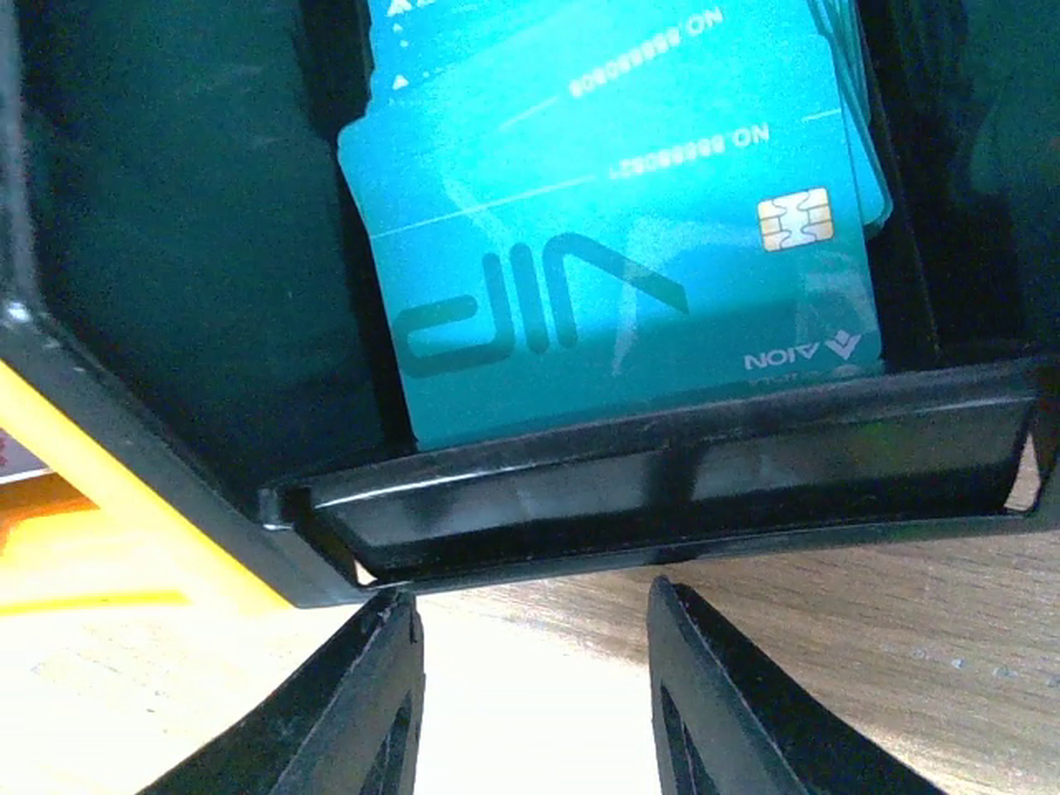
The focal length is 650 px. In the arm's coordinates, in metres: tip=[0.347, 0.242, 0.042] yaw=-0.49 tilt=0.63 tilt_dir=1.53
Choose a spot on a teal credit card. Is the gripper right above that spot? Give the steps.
Teal credit card: at (641, 249)
Where the gripper would land: (585, 585)
Gap right in the picture ≈ 0.015 m
Gap up in the picture ≈ 0.060 m
Picture right, in the arm's axes = (cos(yaw), sin(yaw)) = (cos(-0.49), sin(-0.49)) = (0.882, -0.471)
Picture up, in the arm's axes = (-sin(yaw), cos(yaw)) = (0.471, 0.882)
Move = gap right · picture right + gap up · picture up = 0.015 · (0.882, -0.471) + 0.060 · (0.471, 0.882) = (0.041, 0.046) m
New position = tip + move = (0.347, 0.242) + (0.041, 0.046) = (0.388, 0.288) m
Length of the move = √(0.041² + 0.046²) = 0.062 m
Lined up (within 0.02 m)? 0.062 ≥ 0.02, so no
